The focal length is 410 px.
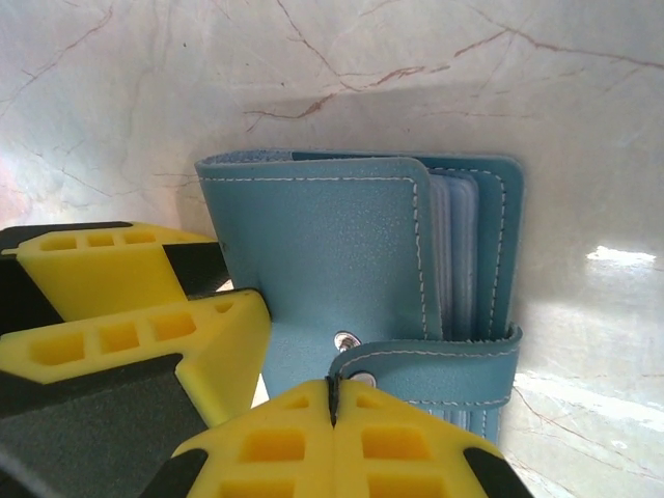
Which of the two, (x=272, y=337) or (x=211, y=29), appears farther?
(x=272, y=337)

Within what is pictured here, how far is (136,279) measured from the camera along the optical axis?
13.4 centimetres

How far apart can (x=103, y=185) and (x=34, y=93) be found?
43mm

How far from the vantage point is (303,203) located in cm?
9.7

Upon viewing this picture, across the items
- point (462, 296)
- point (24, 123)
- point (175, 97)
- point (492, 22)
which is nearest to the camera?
point (492, 22)

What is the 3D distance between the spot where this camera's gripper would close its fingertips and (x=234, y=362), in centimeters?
2.8

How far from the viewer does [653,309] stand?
3.38 inches

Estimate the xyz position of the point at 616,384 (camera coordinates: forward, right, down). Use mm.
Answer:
(98, 71, 33)

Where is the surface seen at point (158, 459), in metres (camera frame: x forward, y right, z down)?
(0.091, -0.038, 0.047)

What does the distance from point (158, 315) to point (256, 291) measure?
29 mm

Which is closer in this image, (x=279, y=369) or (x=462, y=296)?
(x=462, y=296)

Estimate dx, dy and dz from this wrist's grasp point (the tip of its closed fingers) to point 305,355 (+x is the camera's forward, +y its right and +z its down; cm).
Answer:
(3.3, -0.8, -0.3)

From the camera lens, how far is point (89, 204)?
18.3cm

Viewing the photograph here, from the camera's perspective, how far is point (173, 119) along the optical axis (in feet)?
0.42

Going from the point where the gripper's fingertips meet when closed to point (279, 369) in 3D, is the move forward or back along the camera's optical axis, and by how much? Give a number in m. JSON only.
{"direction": "forward", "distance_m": 0.046}

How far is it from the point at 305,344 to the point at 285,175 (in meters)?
0.05

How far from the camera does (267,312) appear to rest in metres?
0.12

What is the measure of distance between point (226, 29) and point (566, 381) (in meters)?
0.13

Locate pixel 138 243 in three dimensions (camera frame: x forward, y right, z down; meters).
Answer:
(0.142, -0.066, -0.003)

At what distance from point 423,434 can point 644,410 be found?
2.72 inches

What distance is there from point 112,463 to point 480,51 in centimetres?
11.3

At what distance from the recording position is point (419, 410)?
7.4 cm

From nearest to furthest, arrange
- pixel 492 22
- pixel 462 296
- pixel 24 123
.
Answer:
1. pixel 492 22
2. pixel 462 296
3. pixel 24 123

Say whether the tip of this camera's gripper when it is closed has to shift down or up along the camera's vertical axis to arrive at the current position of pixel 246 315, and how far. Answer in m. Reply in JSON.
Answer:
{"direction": "up", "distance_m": 0.017}

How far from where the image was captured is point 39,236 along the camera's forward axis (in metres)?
0.13

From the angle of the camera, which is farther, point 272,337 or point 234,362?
point 272,337

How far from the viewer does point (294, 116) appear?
107mm
